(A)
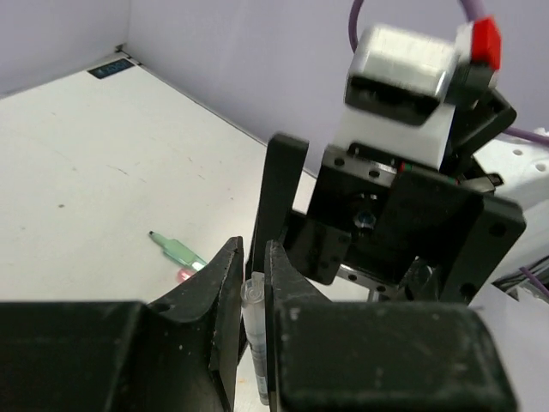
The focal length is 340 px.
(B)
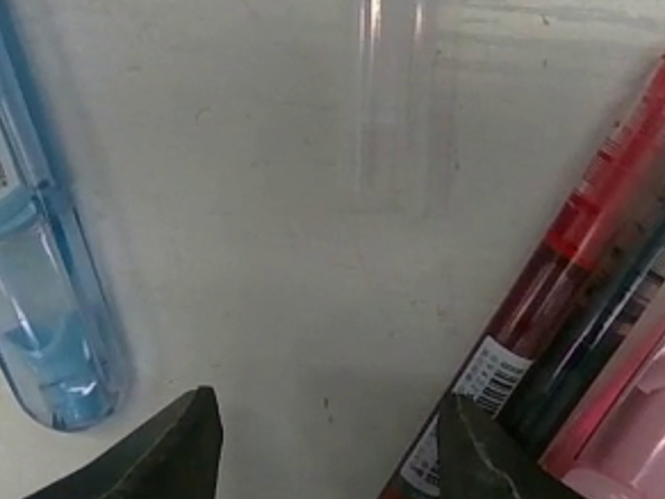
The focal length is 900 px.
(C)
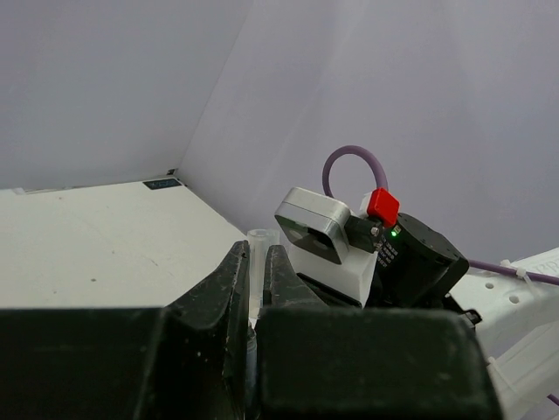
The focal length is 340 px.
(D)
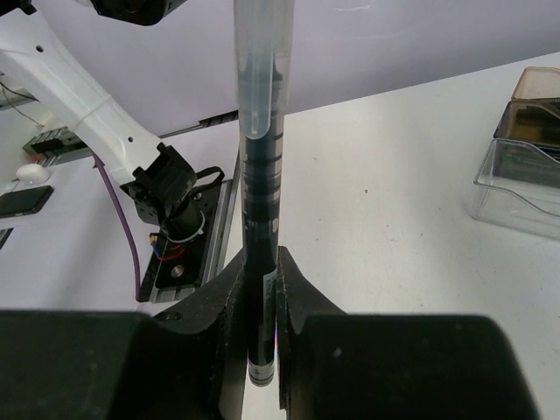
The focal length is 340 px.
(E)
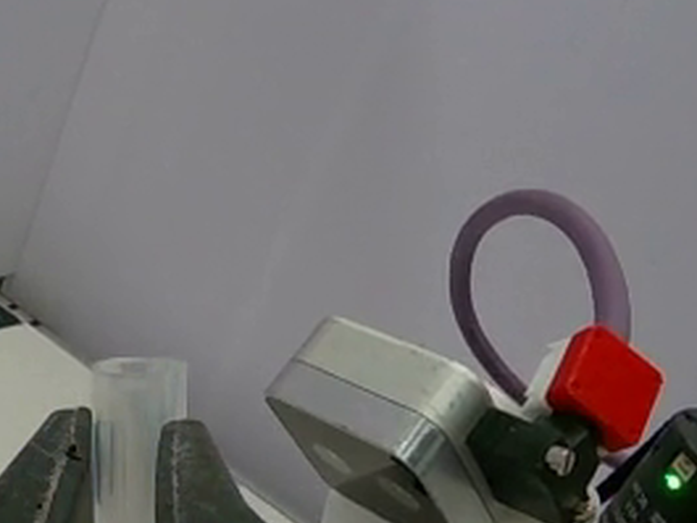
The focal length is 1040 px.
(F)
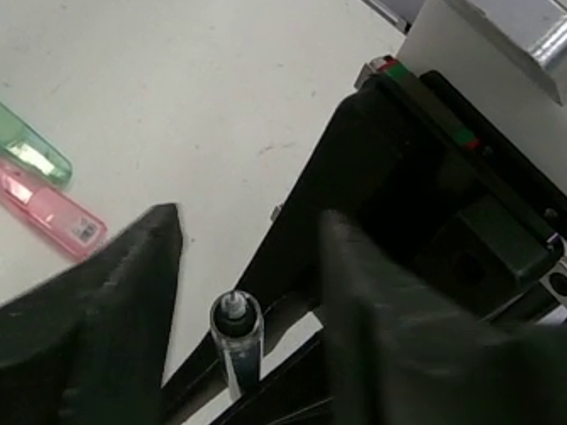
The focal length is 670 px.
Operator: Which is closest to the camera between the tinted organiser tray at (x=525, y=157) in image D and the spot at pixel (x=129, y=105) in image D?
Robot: the tinted organiser tray at (x=525, y=157) in image D
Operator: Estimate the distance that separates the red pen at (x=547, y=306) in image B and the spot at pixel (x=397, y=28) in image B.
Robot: ~0.052 m
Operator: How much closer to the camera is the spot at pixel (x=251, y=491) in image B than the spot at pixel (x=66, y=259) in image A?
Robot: 0.261 m
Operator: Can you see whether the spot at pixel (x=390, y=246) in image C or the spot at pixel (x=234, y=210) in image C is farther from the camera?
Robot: the spot at pixel (x=234, y=210) in image C
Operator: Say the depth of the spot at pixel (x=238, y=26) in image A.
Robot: ~0.679 m
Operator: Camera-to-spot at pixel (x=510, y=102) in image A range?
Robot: ~0.580 m
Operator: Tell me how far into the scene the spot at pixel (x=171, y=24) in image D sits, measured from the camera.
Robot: ~0.612 m
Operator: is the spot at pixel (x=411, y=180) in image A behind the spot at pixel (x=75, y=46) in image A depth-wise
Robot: no
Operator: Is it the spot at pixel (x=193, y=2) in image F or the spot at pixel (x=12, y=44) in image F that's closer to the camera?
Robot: the spot at pixel (x=12, y=44) in image F
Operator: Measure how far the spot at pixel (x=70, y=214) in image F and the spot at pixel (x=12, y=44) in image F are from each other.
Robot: ~0.131 m
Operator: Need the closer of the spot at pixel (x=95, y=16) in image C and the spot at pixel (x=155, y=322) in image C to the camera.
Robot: the spot at pixel (x=155, y=322) in image C
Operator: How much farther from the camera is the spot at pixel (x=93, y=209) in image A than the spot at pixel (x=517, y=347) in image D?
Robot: 0.176 m
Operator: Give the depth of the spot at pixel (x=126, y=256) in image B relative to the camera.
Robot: ~0.167 m
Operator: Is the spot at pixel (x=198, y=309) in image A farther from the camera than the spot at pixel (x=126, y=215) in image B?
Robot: no
